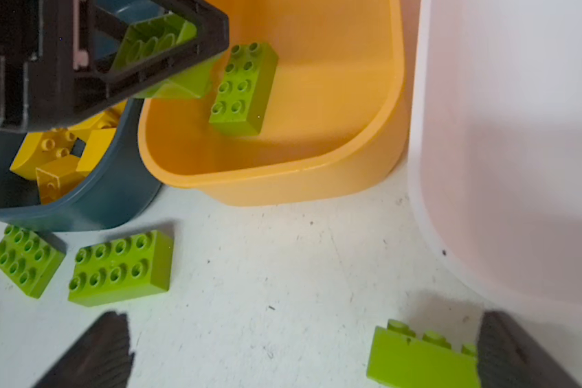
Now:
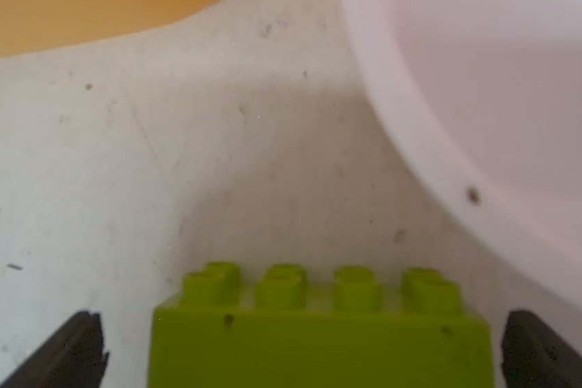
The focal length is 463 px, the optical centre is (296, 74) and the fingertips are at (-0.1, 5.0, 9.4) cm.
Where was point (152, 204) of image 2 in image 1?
[337, 285]
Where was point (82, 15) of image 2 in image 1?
[318, 187]
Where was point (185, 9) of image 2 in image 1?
[359, 187]
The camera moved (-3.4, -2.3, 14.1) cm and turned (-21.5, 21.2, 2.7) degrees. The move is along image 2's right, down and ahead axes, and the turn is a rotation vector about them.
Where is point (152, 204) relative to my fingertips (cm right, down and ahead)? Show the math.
Same point in image 1: (337, 285)
Lens distortion: small, but non-square pixels can throw off triangulation
Depth by eye ≈ 12.5 cm
Right of the camera ≈ -3.9 cm
Down from the camera ≈ 3.3 cm
From the fingertips = (right, down, depth) - fingertips = (-3.9, 3.3, 12.5) - (-0.1, 5.0, 9.4) = (-3.8, -1.7, 3.1) cm
Would closing now pinch that exact spot? no
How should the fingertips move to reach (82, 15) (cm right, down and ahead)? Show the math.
Same point in image 1: (318, 187)
Lens distortion: small
Without the rotation = (318, 187) rotated by (21.5, -21.2, -2.7) degrees = (142, 13)
Shift in x = 142 - 82 = 60 px
Pixels from centre = 142 - 296 = -154 px
Depth = (focal length × move right - pixels from centre × move ahead) / shift = (463 × (-3.4) - (-154) × 14.1) / 60 = (-1574.2 - (-2171.4)) / 60 = 597.2 / 60 = 10.0 cm
Right of the camera = (x - centre x) × depth / focal length = (82 - 296) × 10.0 / 463 = -4.6 cm
Down from the camera = (y - centre y) × depth / focal length = (15 - 74) × 10.0 / 463 = -1.3 cm
From the fingertips = (right, down, depth) - fingertips = (-4.6, -1.3, 10.0) - (-0.1, 5.0, 9.4) = (-4.5, -6.3, 0.6) cm
Would closing now pinch that exact spot? no
